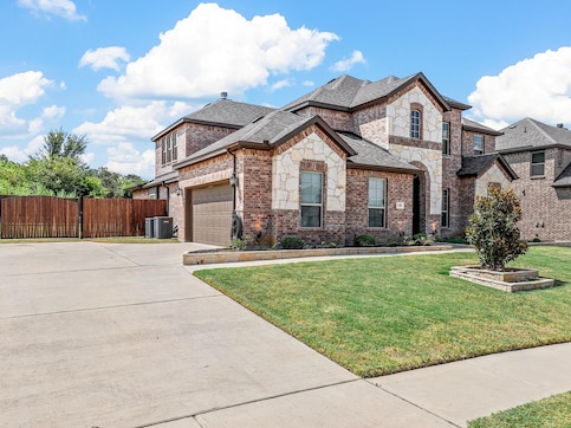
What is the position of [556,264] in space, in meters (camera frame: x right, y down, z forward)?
(7.96, 1.47, 12.38)

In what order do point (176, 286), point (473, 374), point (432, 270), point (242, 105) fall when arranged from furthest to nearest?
point (242, 105) → point (432, 270) → point (176, 286) → point (473, 374)

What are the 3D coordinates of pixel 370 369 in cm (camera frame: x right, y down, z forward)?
(95, 173, 481)

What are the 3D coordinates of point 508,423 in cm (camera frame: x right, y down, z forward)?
(190, 178, 363)

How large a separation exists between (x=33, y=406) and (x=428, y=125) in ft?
61.1

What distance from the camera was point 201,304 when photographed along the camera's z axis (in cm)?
739

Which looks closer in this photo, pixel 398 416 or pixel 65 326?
pixel 398 416

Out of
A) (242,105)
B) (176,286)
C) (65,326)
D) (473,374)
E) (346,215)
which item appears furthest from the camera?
(242,105)

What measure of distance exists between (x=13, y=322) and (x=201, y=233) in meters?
11.6

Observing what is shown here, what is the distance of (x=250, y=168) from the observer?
13.4m

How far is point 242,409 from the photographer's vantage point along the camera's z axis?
3.87 m

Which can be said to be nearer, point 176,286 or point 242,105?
point 176,286

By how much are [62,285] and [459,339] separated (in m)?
7.28

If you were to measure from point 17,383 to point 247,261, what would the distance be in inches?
293

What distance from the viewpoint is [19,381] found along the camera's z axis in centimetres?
447

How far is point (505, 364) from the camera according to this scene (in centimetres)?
525

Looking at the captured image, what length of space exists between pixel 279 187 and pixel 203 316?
24.3 feet

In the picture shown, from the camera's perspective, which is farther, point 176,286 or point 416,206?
point 416,206

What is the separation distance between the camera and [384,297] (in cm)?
787

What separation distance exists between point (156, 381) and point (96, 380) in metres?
0.62

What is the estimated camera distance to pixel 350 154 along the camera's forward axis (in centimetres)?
1472

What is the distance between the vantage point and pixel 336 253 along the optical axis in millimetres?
13589

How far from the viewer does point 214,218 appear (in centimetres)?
1635
